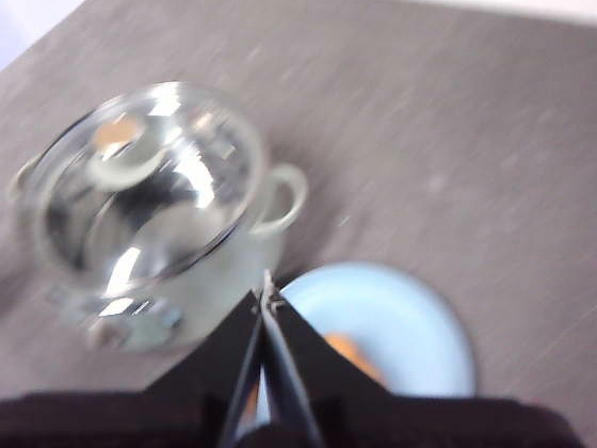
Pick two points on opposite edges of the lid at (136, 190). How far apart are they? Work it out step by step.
Real size: about 22.7 cm
Opposite edges: (45, 262), (238, 112)
Apparent size = sqrt((238 - 45)^2 + (262 - 112)^2) = 244 px
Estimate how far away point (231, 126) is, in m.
0.478
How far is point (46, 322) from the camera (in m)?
0.539
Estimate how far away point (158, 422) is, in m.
0.053
